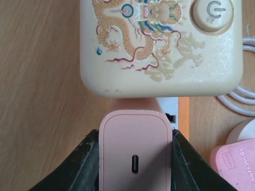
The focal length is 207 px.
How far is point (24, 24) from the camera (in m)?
0.308
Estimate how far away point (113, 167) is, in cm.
7.9
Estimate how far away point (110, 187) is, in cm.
8.0
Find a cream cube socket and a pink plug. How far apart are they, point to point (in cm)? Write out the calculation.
Cream cube socket: at (160, 17), depth ≈ 6.6 cm
Pink plug: at (135, 154), depth ≈ 8.0 cm
Offset across the image ≈ 5.1 cm
Depth offset = 8.0 - 6.6 = 1.4 cm
Distance = √(offset across the image² + depth offset²) = √(5.1² + 1.4²) = 5.3 cm
